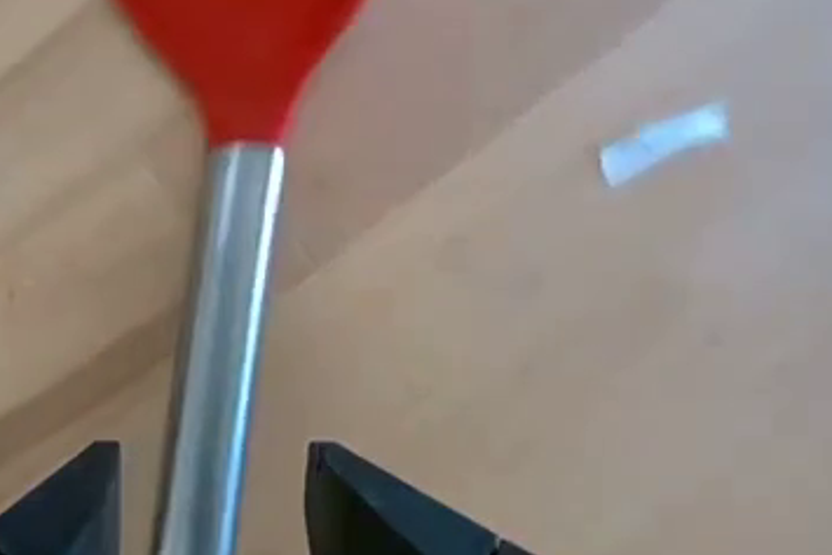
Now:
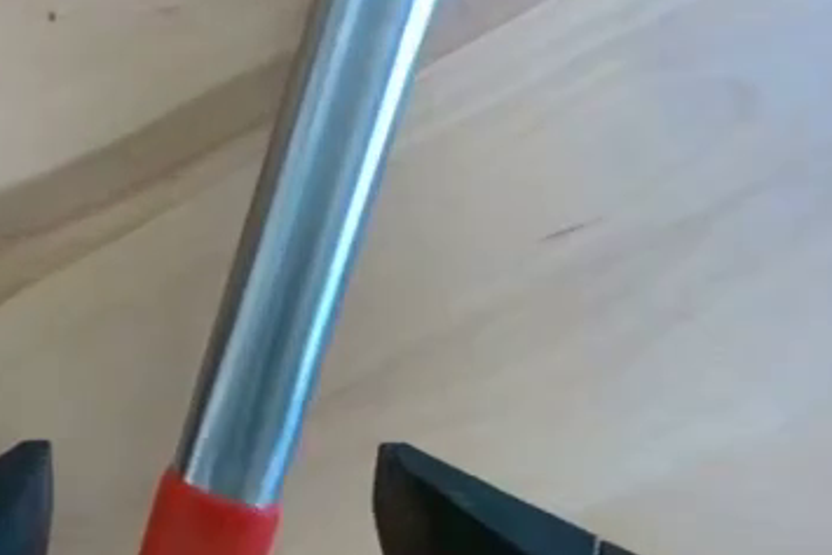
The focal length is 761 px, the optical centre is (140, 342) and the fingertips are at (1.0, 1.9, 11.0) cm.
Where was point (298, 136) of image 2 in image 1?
[195, 350]
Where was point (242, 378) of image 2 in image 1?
[183, 533]
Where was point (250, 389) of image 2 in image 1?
[190, 541]
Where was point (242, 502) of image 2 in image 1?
out of view
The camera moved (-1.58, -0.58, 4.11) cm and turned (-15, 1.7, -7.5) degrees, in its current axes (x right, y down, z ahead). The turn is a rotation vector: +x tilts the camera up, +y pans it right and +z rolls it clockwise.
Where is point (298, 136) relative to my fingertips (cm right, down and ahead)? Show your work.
Same point in image 1: (195, 350)
Lens distortion: small
Without the rotation = (195, 350) rotated by (15, -1.7, 7.5) degrees = (185, 153)
Parallax in x = 185 - 298 = -113 px
Pixels from centre = 185 - 140 = 45 px
Depth = (focal length × move right - pixels from centre × move ahead) / parallax = (761 × (-1.58) - 45 × 4.11) / (-113) = (-1202.38 - 184.95) / (-113) = -1387.33 / (-113) = 12.3 cm
Right of the camera = (x - centre x) × depth / focal length = (298 - 140) × 12.3 / 761 = 2.6 cm
Down from the camera = (y - centre y) × depth / focal length = (136 - 342) × 12.3 / 761 = -3.3 cm
Offset = (right, down, depth) - fingertips = (2.6, -3.3, 12.3) - (1.0, 1.9, 11.0) = (1.6, -5.2, 1.3) cm
Between the fingers? no
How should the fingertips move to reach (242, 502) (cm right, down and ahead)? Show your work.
Same point in image 1: out of view, so can't triangulate
Depth by eye ≈ 12.0 cm
Right of the camera = (x - centre x) × depth / focal length = (242 - 140) × 12.0 / 761 = 1.6 cm
Down from the camera = (y - centre y) × depth / focal length = (502 - 342) × 12.0 / 761 = 2.5 cm
Offset = (right, down, depth) - fingertips = (1.6, 2.5, 12.0) - (1.0, 1.9, 11.0) = (0.6, 0.6, 1.0) cm
Between the fingers? maybe
